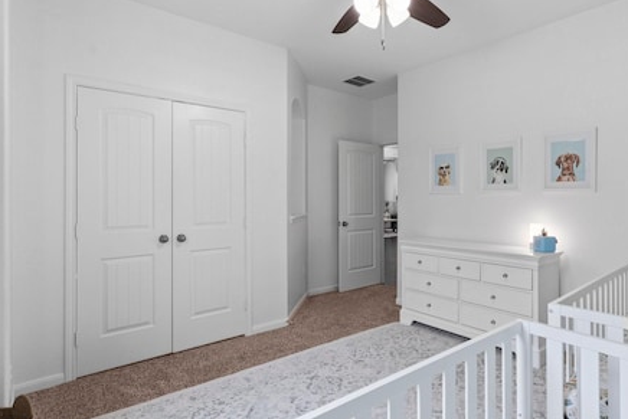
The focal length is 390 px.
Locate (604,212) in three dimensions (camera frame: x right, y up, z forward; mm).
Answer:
(2049, -22, 2549)

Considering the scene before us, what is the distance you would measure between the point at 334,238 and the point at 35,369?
9.86 ft

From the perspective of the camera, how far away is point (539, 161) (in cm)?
291

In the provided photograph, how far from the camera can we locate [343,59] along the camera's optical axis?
374 centimetres

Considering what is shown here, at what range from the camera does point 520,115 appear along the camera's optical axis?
3.02 m

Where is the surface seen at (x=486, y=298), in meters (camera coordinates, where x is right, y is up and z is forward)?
(1.31, -0.67, 2.89)

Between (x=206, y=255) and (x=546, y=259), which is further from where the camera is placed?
(x=206, y=255)

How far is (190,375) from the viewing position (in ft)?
9.10

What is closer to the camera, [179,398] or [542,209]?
[179,398]

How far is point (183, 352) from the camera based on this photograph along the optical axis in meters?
3.17

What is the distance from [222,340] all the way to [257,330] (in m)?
0.30

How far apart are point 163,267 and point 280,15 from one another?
2.05 metres

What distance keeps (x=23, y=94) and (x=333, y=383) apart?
2.56 m

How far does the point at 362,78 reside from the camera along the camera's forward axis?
4.29 m

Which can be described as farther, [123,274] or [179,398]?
[123,274]

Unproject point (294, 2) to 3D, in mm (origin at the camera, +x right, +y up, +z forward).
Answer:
(-123, 1438, 2667)

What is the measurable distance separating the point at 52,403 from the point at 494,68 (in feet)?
12.7

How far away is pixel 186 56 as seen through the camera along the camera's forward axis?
3070mm

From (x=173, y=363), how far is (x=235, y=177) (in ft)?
4.71

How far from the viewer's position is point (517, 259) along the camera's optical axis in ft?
8.73

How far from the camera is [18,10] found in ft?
8.11
